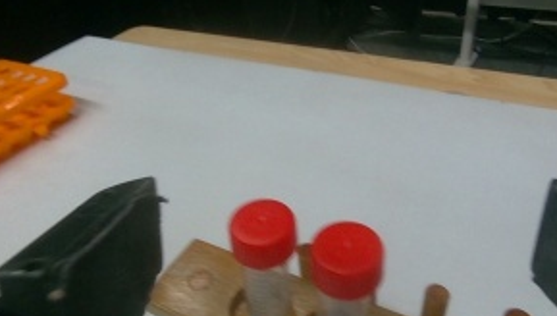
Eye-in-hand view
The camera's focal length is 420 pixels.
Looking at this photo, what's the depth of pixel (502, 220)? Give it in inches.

It's about 10.8 inches away.

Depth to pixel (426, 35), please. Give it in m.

1.981 metres, roughly.

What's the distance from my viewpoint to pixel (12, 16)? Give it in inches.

Estimated at 46.1 inches.

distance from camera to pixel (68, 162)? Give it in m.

0.403 metres or so.

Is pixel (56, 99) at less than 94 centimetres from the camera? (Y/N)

Y

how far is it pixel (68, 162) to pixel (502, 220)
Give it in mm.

It's about 373 millimetres.

